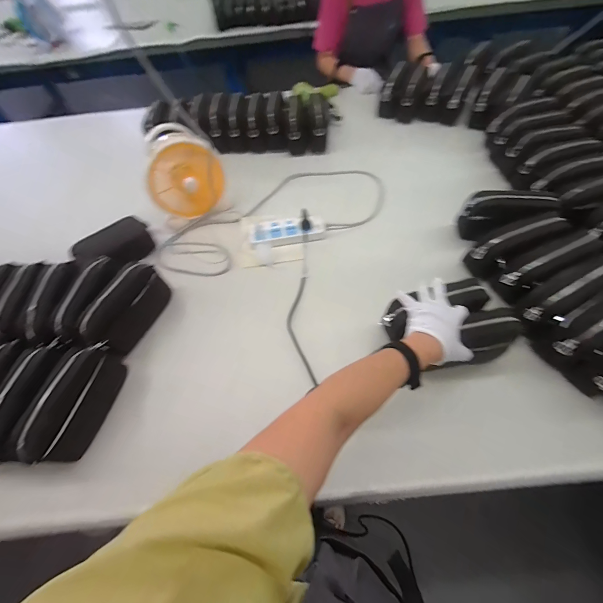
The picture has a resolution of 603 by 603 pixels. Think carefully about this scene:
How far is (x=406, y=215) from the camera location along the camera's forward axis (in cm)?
80.0

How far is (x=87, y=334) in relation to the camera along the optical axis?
0.559m

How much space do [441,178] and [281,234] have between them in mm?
569

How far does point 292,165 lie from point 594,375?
0.962 m

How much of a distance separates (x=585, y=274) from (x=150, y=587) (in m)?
0.741

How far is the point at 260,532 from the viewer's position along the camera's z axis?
0.551ft

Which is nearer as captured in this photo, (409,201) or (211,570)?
(211,570)

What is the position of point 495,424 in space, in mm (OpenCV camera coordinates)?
(356, 225, 519)

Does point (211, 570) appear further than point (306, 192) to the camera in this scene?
No

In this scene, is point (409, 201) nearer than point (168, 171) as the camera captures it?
No

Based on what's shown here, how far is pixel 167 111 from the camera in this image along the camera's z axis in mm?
999

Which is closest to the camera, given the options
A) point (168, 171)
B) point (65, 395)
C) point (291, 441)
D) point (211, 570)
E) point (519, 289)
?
point (211, 570)

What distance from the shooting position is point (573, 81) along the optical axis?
34.31 inches

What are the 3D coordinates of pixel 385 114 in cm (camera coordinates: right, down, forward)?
(31.7, -70.6, 106.5)

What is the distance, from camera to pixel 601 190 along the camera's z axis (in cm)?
63.1

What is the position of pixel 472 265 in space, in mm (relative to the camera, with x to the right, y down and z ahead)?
(402, -85, 665)

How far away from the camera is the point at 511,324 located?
0.501 metres

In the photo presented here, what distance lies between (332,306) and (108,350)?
498mm

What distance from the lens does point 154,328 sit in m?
0.690

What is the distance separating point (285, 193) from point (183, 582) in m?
0.842

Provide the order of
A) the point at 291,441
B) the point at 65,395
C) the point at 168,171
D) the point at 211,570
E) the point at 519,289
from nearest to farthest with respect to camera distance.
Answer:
the point at 211,570
the point at 291,441
the point at 65,395
the point at 519,289
the point at 168,171

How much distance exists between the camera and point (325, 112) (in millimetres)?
889

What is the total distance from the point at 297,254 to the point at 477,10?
2334mm
